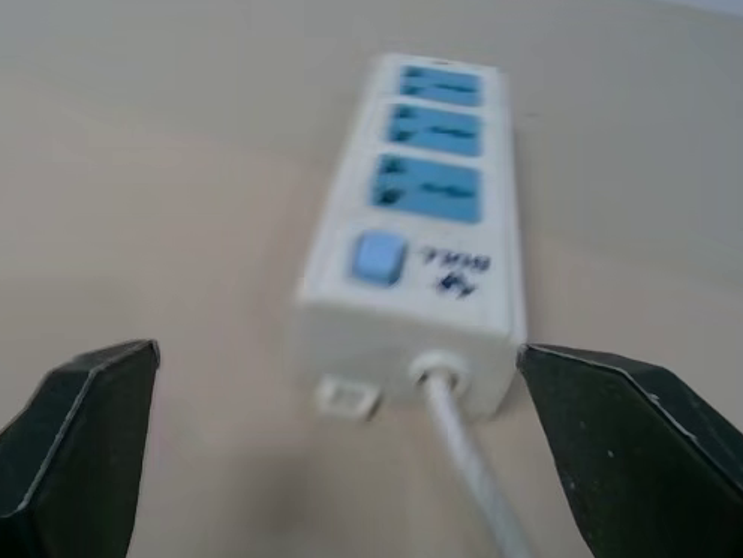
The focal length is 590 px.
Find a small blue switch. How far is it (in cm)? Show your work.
Pixel: (379, 252)
Opposite edges: (354, 252), (404, 262)
Apparent span = √((404 − 354)² + (262 − 252)²) = 51 px
Real span ≈ 1.3 cm
Depth = focal length × real span ÷ apparent span = 590 × 1.3 ÷ 51 = 15.0 cm
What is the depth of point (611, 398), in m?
0.08
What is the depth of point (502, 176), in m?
0.20
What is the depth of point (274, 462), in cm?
14.6
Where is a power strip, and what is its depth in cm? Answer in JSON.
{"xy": [412, 285], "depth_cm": 15.2}
